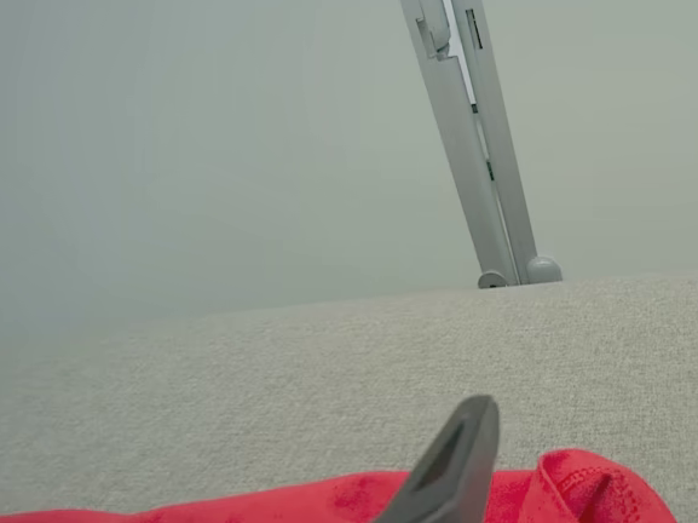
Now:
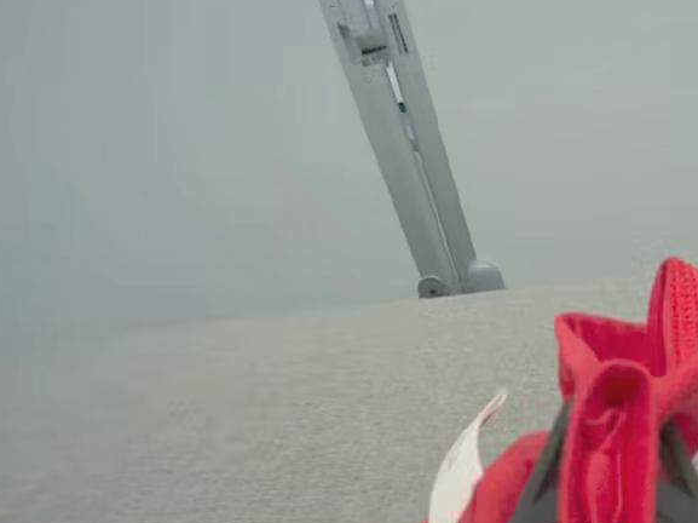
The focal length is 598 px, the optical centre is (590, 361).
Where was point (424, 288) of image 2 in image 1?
[484, 282]
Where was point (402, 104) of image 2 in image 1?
[474, 105]
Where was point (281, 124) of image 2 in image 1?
[354, 118]
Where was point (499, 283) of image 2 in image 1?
[558, 278]
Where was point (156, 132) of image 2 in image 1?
[232, 125]
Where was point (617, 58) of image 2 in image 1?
[690, 55]
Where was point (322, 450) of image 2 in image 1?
[428, 426]
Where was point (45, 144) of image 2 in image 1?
[124, 135]
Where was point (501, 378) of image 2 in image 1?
[602, 361]
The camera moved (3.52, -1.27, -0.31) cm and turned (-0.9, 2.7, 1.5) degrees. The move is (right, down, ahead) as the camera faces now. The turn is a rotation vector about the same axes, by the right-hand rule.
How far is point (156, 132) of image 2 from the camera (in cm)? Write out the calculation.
Match in image 1: (232, 125)
Lens distortion: too large to triangulate
Depth by eye ≈ 62.3 cm
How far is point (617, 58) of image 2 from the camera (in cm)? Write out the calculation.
Match in image 1: (690, 55)
Lens distortion: small
Without the rotation = (690, 55) rotated by (0.9, -2.7, -1.5) degrees = (654, 43)
Parallax in x = 654 − 617 = 37 px
Pixels from centre = 654 − 590 = 64 px
Depth = (focal length × move right − pixels from centre × move ahead) / parallax = (598 × 3.52 − 64 × (-0.31)) / 37 = (2104.96 − (-19.84)) / 37 = 2124.8 / 37 = 57.4 cm
